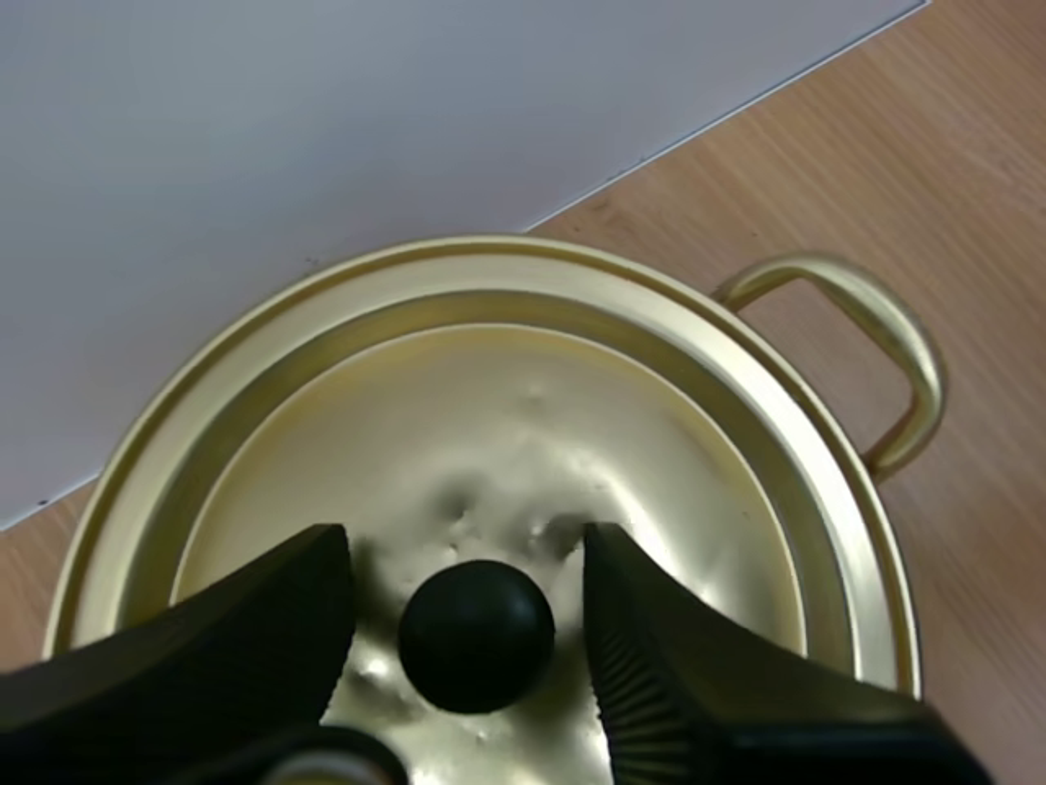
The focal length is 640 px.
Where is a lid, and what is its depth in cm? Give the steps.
Location: (463, 399)
Edges: (160, 393), (917, 663)
Size in the image = √((917 - 160)² + (663 - 393)²) = 804 px
Physical size ≈ 16.7 cm
Depth = focal length · physical size / size in the image = 640 · 16.7 / 804 = 13.3 cm
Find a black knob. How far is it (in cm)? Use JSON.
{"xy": [478, 628], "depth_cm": 11.0}
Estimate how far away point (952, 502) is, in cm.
20.9
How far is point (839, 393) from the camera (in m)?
0.219
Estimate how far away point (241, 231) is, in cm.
18.5
